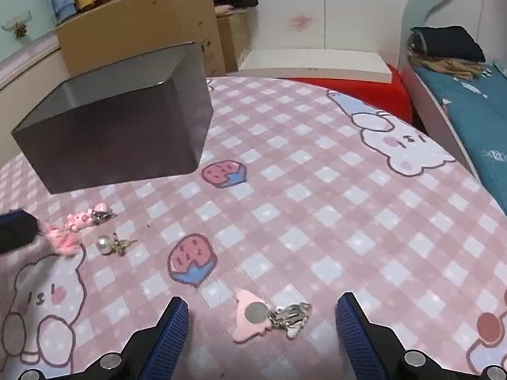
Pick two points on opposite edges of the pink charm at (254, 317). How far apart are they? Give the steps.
Physical span ~ 1.5 cm
Edges: (235, 315), (269, 319)
Apparent span = sqrt((269 - 235)**2 + (319 - 315)**2) = 34 px
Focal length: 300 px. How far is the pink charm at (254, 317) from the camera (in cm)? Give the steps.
Distance = focal length * physical span / apparent span = 300 * 1.5 / 34 = 13.2 cm
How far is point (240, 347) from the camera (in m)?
0.12
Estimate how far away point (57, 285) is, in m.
0.15
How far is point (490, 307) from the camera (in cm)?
11.2
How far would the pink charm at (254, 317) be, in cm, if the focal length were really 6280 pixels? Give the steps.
Distance = focal length * physical span / apparent span = 6280 * 1.5 / 34 = 277.1 cm
